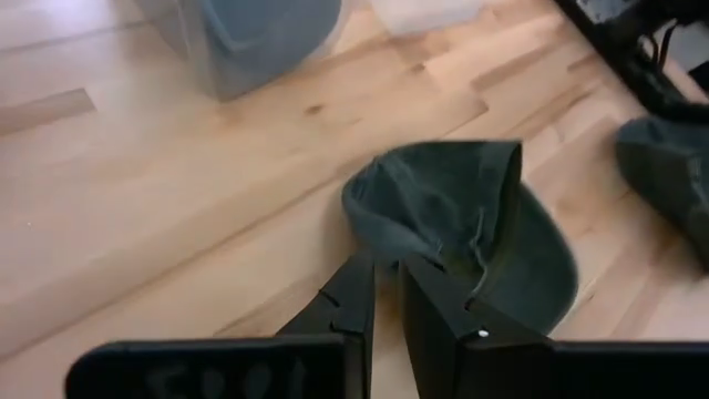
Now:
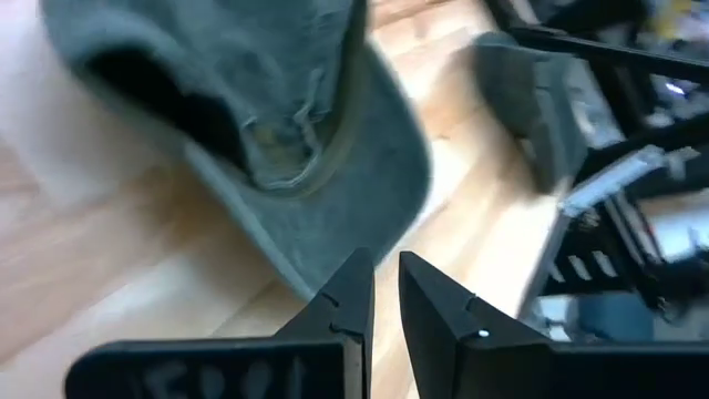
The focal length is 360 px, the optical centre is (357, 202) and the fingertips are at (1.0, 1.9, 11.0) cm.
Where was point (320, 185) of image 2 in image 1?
[488, 290]
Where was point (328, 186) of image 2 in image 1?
[494, 290]
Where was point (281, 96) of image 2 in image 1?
[457, 226]
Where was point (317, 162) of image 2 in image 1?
[484, 273]
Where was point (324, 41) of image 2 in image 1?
[487, 188]
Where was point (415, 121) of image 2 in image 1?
[560, 237]
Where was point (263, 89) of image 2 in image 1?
[445, 221]
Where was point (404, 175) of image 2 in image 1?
[554, 277]
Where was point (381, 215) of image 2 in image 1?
[534, 310]
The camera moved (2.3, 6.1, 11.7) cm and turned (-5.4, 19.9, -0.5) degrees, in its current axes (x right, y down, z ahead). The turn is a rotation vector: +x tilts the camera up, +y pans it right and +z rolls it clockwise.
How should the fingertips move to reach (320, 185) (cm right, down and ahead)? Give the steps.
Same point in image 1: (488, 290)
Lens distortion: small
Corrected for the turn = (488, 290) rotated by (5.4, -19.9, 0.5) degrees = (356, 251)
Parallax in y = 251 - 185 = 66 px
Pixels from centre = 251 - 202 = 49 px
Depth = (focal length * move down - pixels from centre * move ahead) / parallax = (360 * 6.1 - 49 * 11.7) / 66 = (2196 - 573.3) / 66 = 1622.7 / 66 = 24.6 cm
Right of the camera = (x - centre x) * depth / focal length = (320 - 357) * 24.6 / 360 = -2.5 cm
Down from the camera = (y - centre y) * depth / focal length = (185 - 202) * 24.6 / 360 = -1.2 cm
Offset = (right, down, depth) - fingertips = (-2.5, -1.2, 24.6) - (1.0, 1.9, 11.0) = (-3.5, -3.1, 13.6) cm
Between the fingers? no
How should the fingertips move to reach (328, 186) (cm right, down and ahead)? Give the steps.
Same point in image 1: (494, 290)
Lens distortion: small
Corrected for the turn = (494, 290) rotated by (5.4, -19.9, 0.5) degrees = (361, 251)
Parallax in y = 251 - 186 = 65 px
Pixels from centre = 251 - 202 = 49 px
Depth = (focal length * move down - pixels from centre * move ahead) / parallax = (360 * 6.1 - 49 * 11.7) / 65 = (2196 - 573.3) / 65 = 1622.7 / 65 = 25.0 cm
Right of the camera = (x - centre x) * depth / focal length = (328 - 357) * 25.0 / 360 = -2.0 cm
Down from the camera = (y - centre y) * depth / focal length = (186 - 202) * 25.0 / 360 = -1.1 cm
Offset = (right, down, depth) - fingertips = (-2.0, -1.1, 25.0) - (1.0, 1.9, 11.0) = (-3.0, -3.0, 14.0) cm
Between the fingers? no
